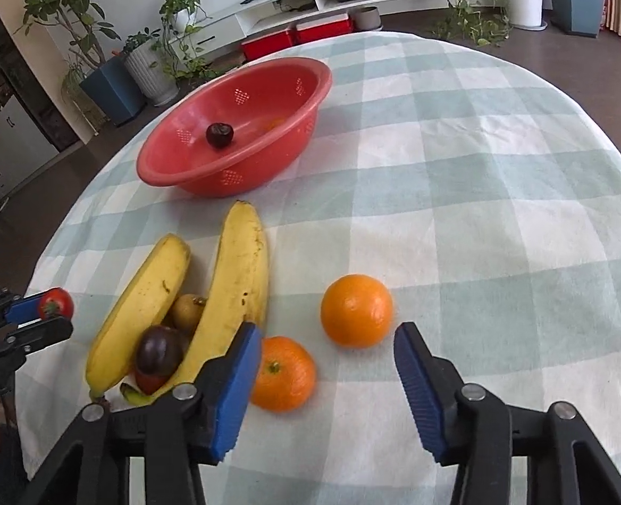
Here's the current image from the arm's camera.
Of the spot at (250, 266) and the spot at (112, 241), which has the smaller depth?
The spot at (250, 266)

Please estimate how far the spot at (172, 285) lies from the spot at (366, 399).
About 128 mm

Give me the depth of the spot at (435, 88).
About 286 mm

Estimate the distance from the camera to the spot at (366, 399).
About 150 mm

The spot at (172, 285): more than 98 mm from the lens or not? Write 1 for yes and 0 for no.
1

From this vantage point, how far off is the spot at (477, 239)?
About 177 mm

